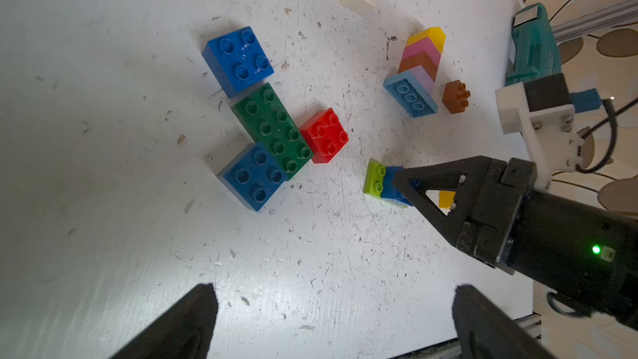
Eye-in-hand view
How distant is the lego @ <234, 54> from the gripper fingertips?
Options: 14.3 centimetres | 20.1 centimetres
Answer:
14.3 centimetres
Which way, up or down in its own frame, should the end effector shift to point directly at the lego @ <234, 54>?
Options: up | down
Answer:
up
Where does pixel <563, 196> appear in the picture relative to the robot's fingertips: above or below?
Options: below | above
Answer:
above
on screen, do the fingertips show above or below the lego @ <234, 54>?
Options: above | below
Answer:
below
